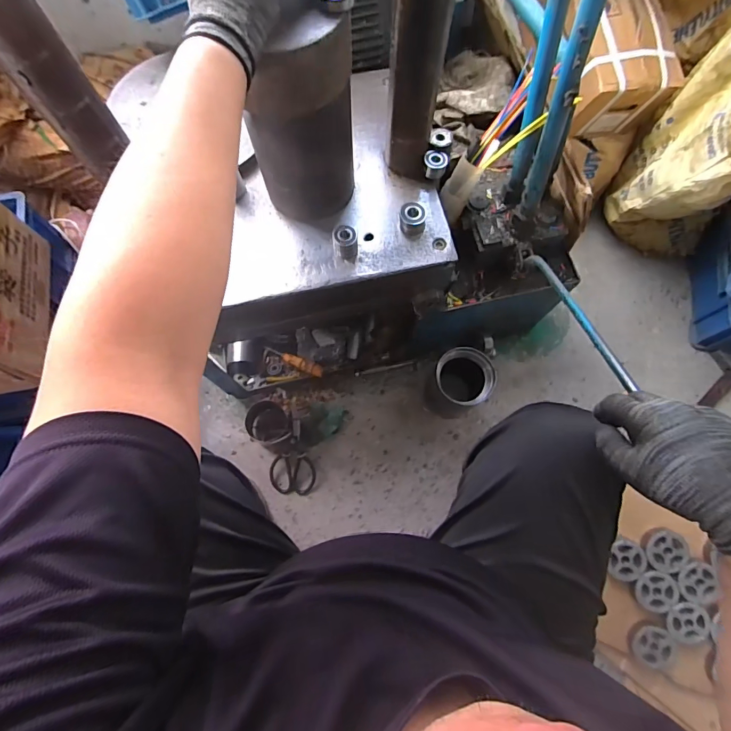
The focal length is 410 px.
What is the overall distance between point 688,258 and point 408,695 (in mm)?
1287

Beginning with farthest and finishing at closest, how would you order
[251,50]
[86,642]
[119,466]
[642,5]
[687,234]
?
[687,234] > [642,5] > [251,50] > [119,466] > [86,642]

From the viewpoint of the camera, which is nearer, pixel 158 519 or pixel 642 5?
pixel 158 519

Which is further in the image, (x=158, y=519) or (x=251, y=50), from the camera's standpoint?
(x=251, y=50)

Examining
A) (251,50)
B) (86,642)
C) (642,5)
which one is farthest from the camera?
(642,5)

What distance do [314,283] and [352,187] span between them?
16.8 centimetres

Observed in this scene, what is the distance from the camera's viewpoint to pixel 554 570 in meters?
0.456

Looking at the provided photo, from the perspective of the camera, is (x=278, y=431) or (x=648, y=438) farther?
(x=278, y=431)

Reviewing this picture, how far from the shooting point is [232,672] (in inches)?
9.19

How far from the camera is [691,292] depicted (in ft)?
3.562

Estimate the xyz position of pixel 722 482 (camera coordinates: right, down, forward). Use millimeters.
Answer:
(277, 91, 320)

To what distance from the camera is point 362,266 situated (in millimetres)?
597

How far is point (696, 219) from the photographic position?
103.6 centimetres

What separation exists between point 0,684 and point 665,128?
1.275 meters

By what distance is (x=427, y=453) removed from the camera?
0.952 meters

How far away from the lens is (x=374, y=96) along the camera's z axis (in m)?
0.679

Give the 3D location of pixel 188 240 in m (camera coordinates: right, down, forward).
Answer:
(-0.116, -0.082, 0.269)

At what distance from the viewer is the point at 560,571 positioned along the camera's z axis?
0.455 m

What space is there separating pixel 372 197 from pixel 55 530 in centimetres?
57.6

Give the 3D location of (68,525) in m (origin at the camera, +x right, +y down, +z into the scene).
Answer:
(-0.141, 0.076, 0.195)

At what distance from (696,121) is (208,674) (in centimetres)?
118.8

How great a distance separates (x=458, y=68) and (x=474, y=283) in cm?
49.0

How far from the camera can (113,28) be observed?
3.071 ft
